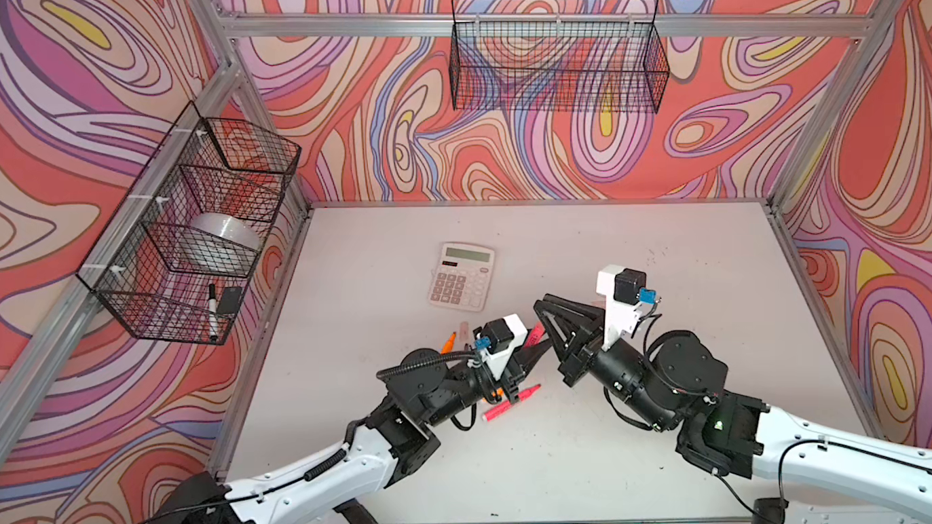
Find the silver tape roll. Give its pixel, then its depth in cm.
(246, 232), 74.7 cm
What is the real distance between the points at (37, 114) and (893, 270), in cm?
128.8
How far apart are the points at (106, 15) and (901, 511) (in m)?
1.099
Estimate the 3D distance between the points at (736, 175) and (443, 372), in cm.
97.5
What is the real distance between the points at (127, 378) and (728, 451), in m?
0.798
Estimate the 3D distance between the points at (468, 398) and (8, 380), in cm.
49.5
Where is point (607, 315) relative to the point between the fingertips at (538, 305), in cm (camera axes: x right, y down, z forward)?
7.3, 0.2, -8.6
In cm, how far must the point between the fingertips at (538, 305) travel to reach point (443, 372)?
14.6
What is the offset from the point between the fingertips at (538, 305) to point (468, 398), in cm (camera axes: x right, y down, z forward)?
-9.1, 12.0, 0.5
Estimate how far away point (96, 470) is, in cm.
64.9
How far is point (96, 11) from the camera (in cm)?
66.5
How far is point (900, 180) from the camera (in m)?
0.879
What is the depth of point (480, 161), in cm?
119.0
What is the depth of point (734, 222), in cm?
123.9
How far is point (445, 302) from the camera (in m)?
1.038
